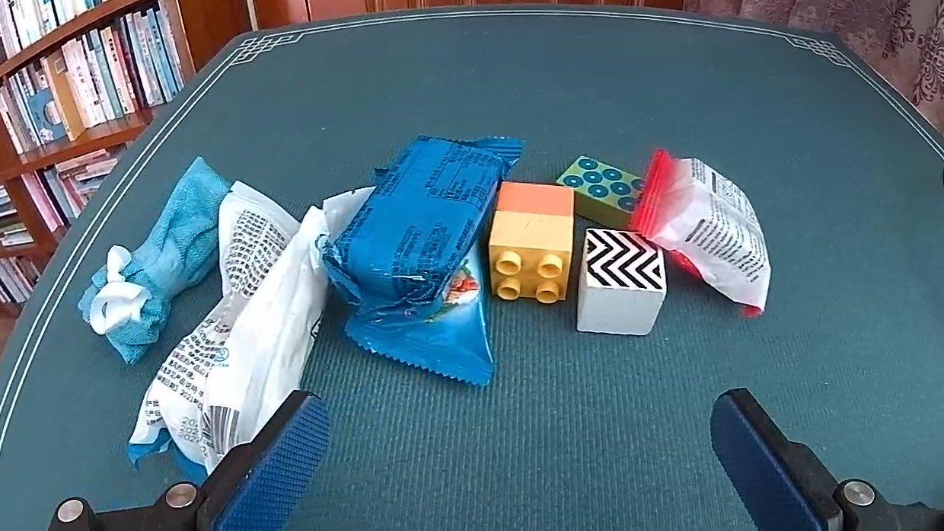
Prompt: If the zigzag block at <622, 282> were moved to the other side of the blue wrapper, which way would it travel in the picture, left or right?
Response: left

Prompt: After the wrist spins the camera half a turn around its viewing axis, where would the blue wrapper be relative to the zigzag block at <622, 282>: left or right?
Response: right

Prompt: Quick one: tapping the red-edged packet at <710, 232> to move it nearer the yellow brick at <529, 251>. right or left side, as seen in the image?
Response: right

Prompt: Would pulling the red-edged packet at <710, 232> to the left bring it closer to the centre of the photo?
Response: yes

